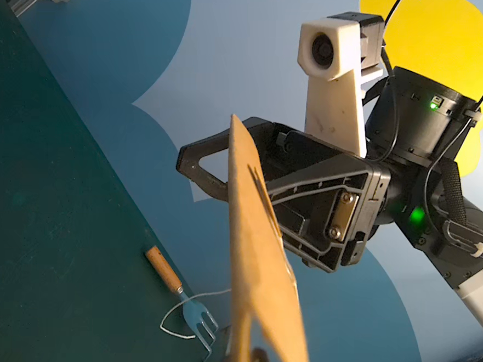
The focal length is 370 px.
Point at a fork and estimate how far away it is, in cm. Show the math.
Position in the image: (200, 320)
Opposite edges: (154, 246), (213, 342)
Size in the image = sqrt((213 - 154)**2 + (342 - 246)**2) = 113 px
Actual size ~ 20.0 cm
Depth = focal length * actual size / size in the image = 370 * 20.0 / 113 = 65.5 cm
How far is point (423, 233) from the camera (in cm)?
30.2
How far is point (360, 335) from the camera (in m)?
0.707
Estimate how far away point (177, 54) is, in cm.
65.4
